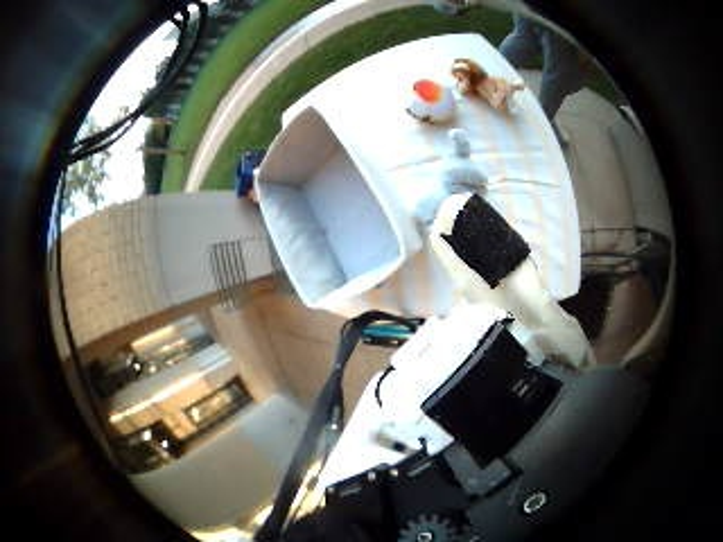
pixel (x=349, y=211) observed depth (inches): 16.1
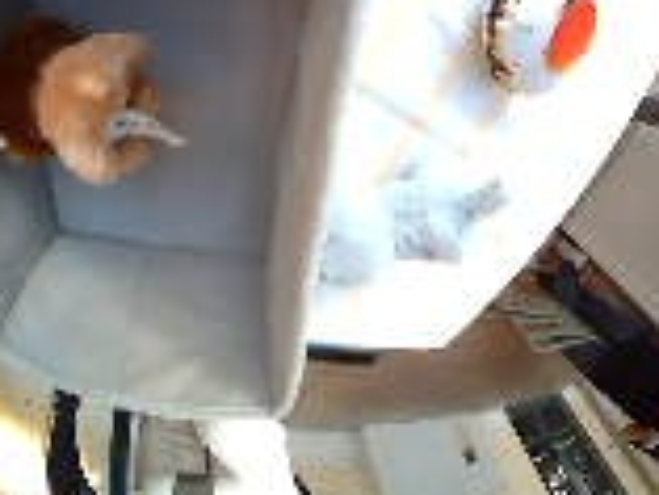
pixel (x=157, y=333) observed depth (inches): 9.4
